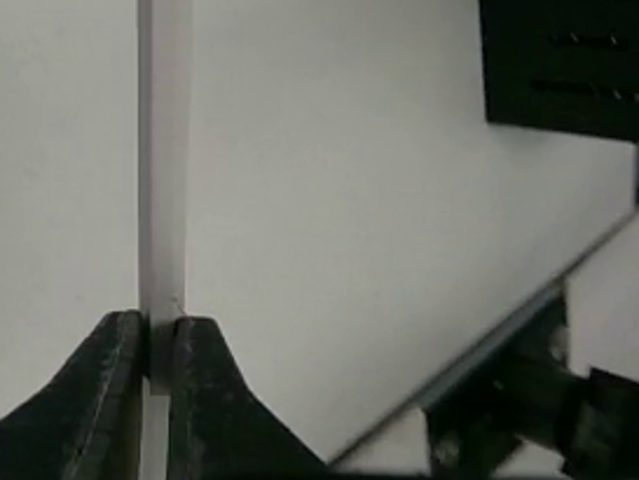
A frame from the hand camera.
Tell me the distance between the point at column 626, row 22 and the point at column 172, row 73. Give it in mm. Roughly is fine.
distance from the point at column 626, row 22 to the point at column 172, row 73 is roughly 490mm
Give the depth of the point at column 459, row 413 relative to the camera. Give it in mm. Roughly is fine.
The point at column 459, row 413 has a depth from the camera of 700mm.
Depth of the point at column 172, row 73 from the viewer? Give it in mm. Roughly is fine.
The camera sees the point at column 172, row 73 at a depth of 129mm.
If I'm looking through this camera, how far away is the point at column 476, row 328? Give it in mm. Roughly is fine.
The depth at the point at column 476, row 328 is 712mm.
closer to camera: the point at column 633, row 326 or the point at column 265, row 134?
Weighing the point at column 633, row 326 against the point at column 265, row 134 for camera distance, the nearer is the point at column 265, row 134.
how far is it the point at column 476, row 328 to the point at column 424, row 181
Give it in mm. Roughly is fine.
From the point at column 476, row 328 to the point at column 424, row 181 it is 150mm.
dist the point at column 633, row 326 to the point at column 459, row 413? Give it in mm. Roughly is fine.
The actual distance between the point at column 633, row 326 and the point at column 459, row 413 is close to 315mm.
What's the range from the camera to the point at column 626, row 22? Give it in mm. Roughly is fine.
The camera is separated from the point at column 626, row 22 by 565mm.
